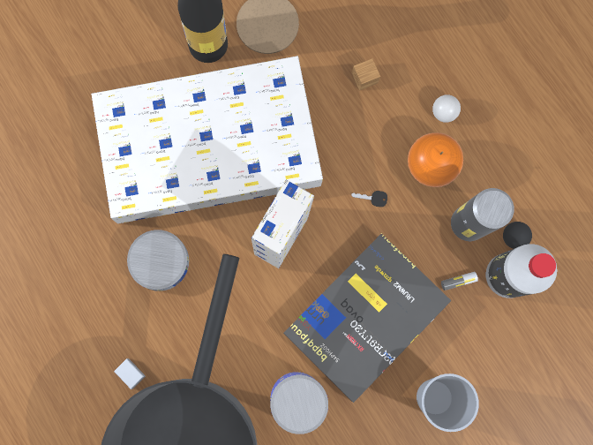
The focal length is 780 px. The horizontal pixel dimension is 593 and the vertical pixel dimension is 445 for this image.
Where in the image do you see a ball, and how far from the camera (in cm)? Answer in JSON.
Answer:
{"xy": [446, 108], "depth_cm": 113.3}

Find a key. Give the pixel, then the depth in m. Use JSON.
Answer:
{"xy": [374, 198], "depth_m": 1.146}

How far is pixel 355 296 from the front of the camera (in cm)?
109.6

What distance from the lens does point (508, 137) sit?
1.170 metres

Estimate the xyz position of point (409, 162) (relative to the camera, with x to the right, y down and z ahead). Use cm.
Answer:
(16.1, -8.6, 111.5)

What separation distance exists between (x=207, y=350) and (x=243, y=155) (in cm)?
28.2

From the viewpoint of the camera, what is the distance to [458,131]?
116.9 centimetres

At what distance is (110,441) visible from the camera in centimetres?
101.2

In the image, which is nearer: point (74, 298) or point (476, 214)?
point (476, 214)

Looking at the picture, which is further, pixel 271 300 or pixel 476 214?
pixel 271 300

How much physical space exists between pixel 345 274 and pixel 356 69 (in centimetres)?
30.1

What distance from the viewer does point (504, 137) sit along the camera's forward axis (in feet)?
3.837

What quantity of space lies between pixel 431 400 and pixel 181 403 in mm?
350

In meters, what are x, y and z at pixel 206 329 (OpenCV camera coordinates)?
(-0.114, 0.136, 0.988)

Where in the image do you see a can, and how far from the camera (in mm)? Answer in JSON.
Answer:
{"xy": [483, 214], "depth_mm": 1014}

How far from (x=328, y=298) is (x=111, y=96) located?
423mm

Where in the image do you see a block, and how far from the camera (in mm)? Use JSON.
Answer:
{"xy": [130, 373], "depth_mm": 1082}

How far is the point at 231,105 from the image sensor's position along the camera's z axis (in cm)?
111.1

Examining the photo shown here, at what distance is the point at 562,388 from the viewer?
1.116m

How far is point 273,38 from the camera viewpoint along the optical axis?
1.178m
